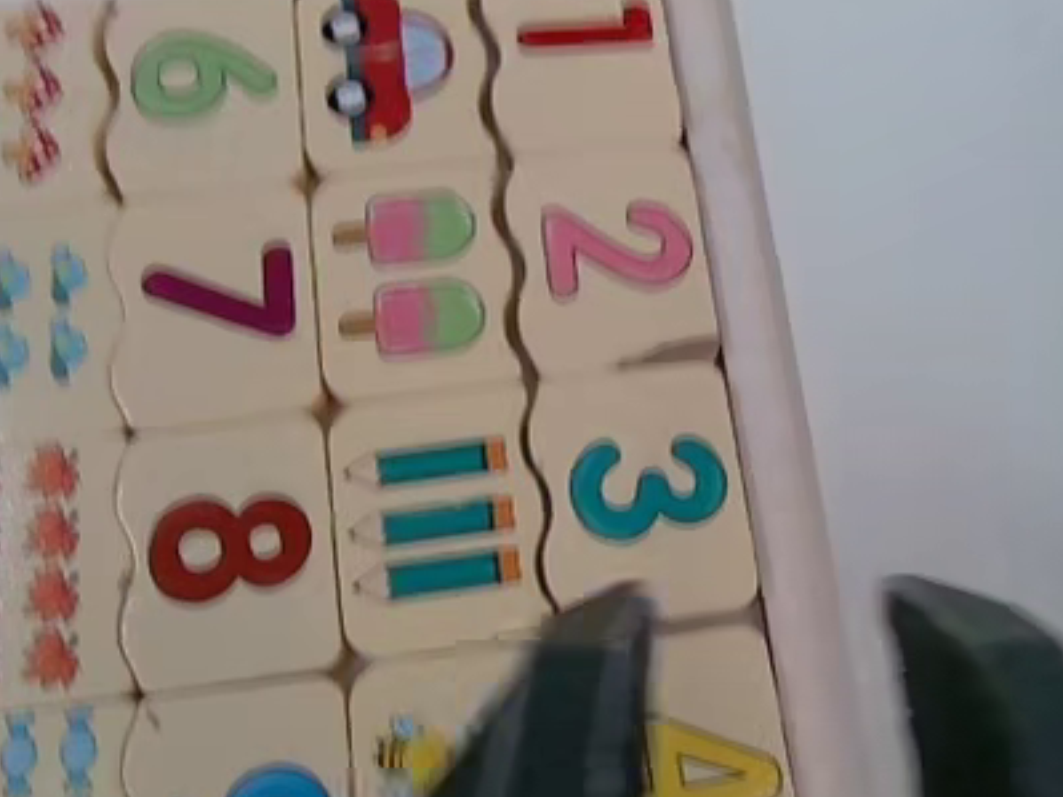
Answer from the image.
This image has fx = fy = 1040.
To reach the colourful light-wood puzzle board at (323, 374), which vertical direction in the picture must the tile travel?
up

Considering the gripper fingers open to 6 centimeters, is the tile too wide to fit between them?
nope

Which lateral direction should the tile be displaced in so that it is horizontally centred in the frame, the camera remaining stationary?
right

